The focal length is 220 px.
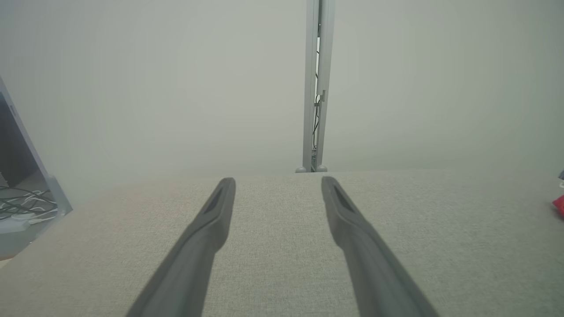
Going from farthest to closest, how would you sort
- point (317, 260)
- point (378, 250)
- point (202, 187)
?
1. point (202, 187)
2. point (317, 260)
3. point (378, 250)

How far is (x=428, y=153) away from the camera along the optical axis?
0.775 meters

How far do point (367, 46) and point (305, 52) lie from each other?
0.607 ft

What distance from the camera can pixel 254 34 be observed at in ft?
1.992

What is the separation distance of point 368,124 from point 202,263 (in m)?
0.754

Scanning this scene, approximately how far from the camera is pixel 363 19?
604 millimetres

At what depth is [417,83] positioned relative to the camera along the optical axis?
674mm

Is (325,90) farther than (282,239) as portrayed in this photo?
Yes

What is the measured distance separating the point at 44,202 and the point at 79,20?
99.7 cm

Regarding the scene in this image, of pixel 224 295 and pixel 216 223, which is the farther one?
pixel 224 295

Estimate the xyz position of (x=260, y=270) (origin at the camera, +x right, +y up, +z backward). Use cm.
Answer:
(-2.5, -12.2, -25.3)

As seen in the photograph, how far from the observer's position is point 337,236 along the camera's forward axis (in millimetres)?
83

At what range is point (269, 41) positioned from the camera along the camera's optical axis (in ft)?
2.017

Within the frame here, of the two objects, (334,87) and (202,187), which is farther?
(334,87)

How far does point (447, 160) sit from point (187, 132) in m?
0.933

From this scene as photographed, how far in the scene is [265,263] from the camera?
0.261m

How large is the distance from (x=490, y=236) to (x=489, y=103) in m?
0.655

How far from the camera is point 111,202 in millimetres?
413

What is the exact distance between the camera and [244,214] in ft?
1.149

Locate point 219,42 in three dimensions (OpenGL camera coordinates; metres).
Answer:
(-0.178, 0.354, -0.612)

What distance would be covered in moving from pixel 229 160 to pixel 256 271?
0.559m

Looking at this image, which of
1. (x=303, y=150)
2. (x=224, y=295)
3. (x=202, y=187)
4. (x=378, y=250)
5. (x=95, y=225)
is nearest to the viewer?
(x=378, y=250)

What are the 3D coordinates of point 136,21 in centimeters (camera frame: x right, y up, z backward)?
(-40.2, 40.1, -58.1)
